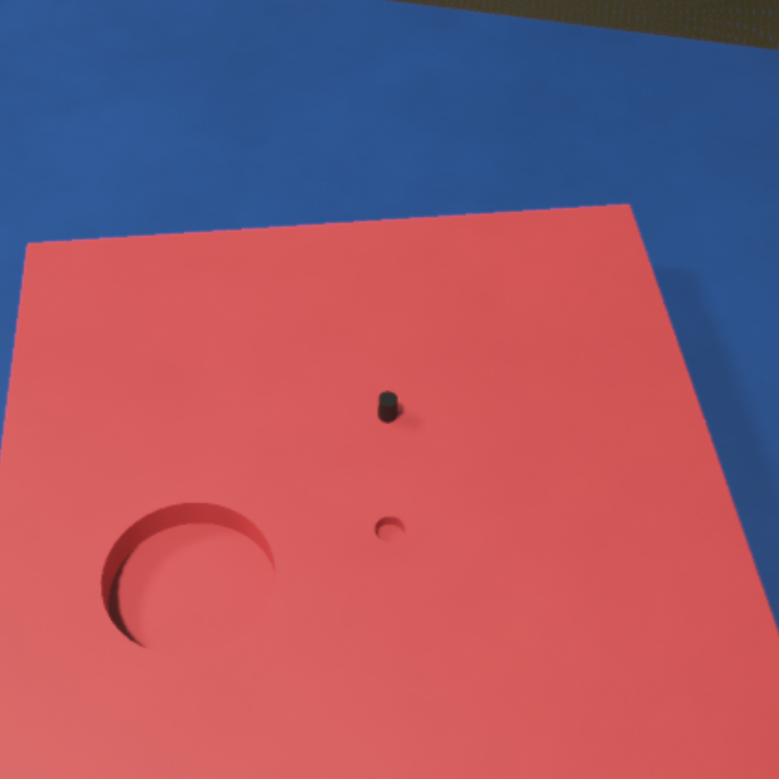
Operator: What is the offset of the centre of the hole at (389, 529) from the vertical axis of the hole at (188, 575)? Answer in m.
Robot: 0.053
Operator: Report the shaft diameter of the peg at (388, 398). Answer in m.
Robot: 0.005
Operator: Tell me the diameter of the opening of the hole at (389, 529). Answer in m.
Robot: 0.008
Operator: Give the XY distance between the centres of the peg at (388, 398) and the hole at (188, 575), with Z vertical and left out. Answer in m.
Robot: 0.072
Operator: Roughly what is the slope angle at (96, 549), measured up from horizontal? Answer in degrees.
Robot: 1
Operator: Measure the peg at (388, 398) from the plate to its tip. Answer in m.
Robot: 0.008
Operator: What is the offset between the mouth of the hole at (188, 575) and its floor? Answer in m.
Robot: 0.010
